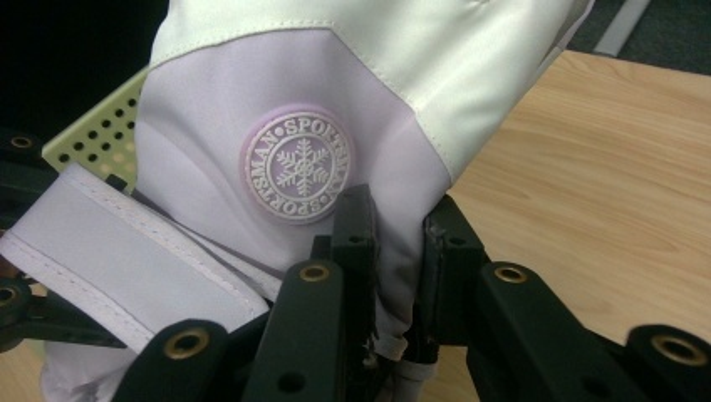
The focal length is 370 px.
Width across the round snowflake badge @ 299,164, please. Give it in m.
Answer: 0.024 m
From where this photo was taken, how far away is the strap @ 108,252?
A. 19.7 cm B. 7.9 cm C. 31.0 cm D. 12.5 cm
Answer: B
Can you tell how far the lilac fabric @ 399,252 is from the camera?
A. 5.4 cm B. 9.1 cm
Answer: B
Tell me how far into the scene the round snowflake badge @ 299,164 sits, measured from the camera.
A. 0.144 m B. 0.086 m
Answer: B
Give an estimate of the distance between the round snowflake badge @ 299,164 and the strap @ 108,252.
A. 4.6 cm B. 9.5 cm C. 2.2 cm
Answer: A
